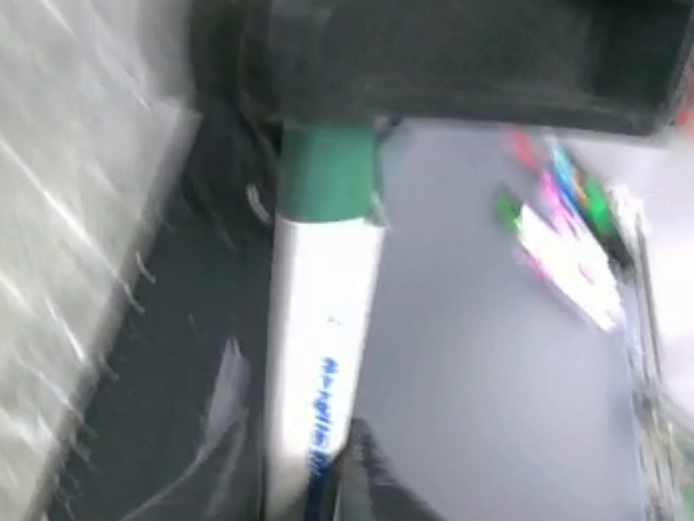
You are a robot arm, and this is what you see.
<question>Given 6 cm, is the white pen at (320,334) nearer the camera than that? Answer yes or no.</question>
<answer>No</answer>
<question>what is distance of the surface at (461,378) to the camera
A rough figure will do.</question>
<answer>The distance from the camera to the surface at (461,378) is 56 cm.</answer>
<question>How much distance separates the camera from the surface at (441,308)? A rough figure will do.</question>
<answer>The image puts the surface at (441,308) at a depth of 58 cm.</answer>
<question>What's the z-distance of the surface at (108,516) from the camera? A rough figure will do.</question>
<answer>In camera coordinates, the surface at (108,516) has a depth of 32 cm.</answer>
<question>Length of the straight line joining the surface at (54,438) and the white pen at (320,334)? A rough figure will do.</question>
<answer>The straight-line distance between the surface at (54,438) and the white pen at (320,334) is 26 cm.</answer>
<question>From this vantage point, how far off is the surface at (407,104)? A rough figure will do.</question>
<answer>The surface at (407,104) is at a depth of 10 cm.</answer>
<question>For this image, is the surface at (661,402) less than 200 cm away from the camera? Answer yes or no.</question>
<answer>Yes</answer>
